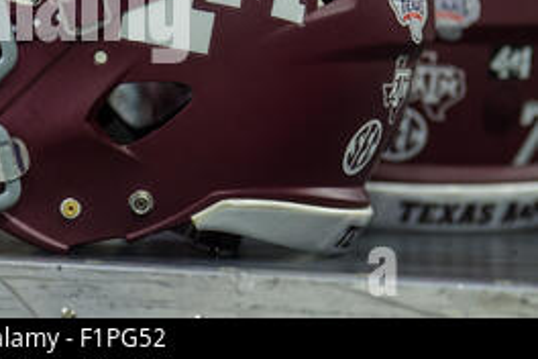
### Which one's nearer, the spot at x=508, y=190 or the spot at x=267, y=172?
Of the spot at x=267, y=172 and the spot at x=508, y=190, the one nearer the lens is the spot at x=267, y=172.

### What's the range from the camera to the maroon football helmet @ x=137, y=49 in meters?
The camera is separated from the maroon football helmet @ x=137, y=49 by 1.22 m.

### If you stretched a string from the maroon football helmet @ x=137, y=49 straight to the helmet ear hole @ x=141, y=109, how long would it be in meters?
The distance from the maroon football helmet @ x=137, y=49 to the helmet ear hole @ x=141, y=109 is 0.07 m.

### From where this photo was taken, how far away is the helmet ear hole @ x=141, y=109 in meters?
Relative to the camera, the helmet ear hole @ x=141, y=109 sits at a depth of 1.28 m.

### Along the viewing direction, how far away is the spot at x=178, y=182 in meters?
The spot at x=178, y=182 has a depth from the camera of 1.23 m.

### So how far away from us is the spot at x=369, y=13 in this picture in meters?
In this image, the depth of the spot at x=369, y=13 is roughly 1.25 m.

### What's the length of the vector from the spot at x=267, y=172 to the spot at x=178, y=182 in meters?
The spot at x=267, y=172 and the spot at x=178, y=182 sit about 0.05 m from each other.

